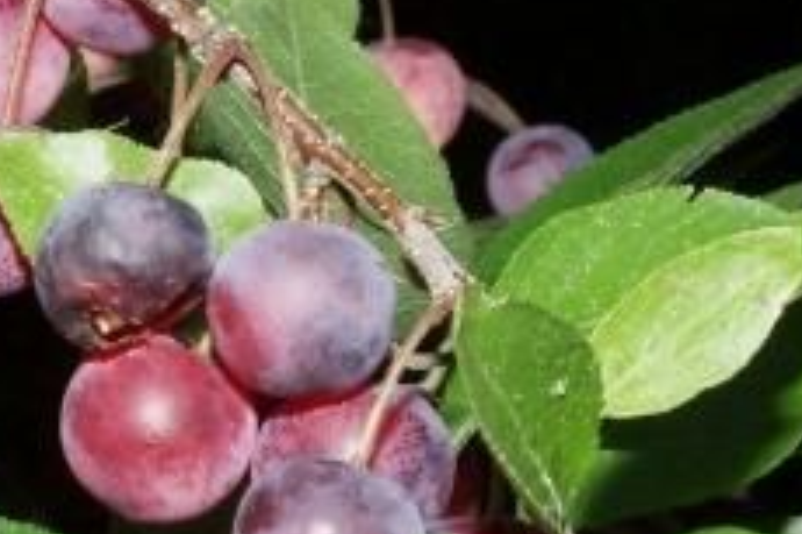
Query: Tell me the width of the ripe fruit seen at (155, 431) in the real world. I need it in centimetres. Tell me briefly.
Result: Around 1.5 cm, I'd say.
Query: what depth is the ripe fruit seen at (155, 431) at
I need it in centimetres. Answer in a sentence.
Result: It's roughly 28.3 cm from the lens.
